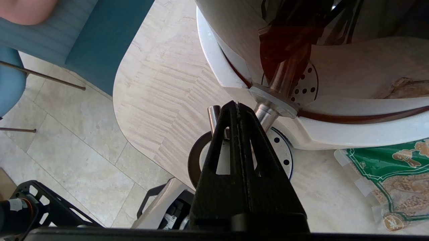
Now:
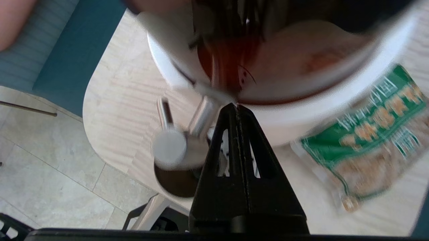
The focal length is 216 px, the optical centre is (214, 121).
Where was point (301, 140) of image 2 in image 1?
[347, 149]
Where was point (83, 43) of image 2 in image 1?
[114, 20]
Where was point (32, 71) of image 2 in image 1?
[65, 45]
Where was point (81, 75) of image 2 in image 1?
[110, 52]
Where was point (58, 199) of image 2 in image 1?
[84, 169]
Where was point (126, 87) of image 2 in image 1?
[157, 70]
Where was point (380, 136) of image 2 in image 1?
out of view
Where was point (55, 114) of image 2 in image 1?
[84, 88]
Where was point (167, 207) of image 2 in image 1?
[185, 190]
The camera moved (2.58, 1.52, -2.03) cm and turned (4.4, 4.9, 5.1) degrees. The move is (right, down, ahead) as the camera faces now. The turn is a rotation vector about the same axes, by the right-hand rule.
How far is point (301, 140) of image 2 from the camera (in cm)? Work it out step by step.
Same point in image 1: (347, 149)
Lens distortion: small
With the camera's turn undone = (347, 149) rotated by (-4.4, -4.9, -5.1) degrees = (327, 154)
Parallax in x = 327 - 301 = 26 px
Pixels from centre = 327 - 214 = 113 px
Depth = (focal length * move right - pixels from centre * move ahead) / parallax = (216 * 2.58 - 113 * (-2.03)) / 26 = (557.28 - (-229.39)) / 26 = 786.67 / 26 = 30.3 cm
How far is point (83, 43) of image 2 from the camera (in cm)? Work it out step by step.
Same point in image 1: (114, 20)
Lens distortion: small
With the camera's turn undone = (114, 20) rotated by (-4.4, -4.9, -5.1) degrees = (86, 46)
Parallax in x = 86 - 83 = 3 px, too small to triangulate
Estimated depth: about 91.0 cm
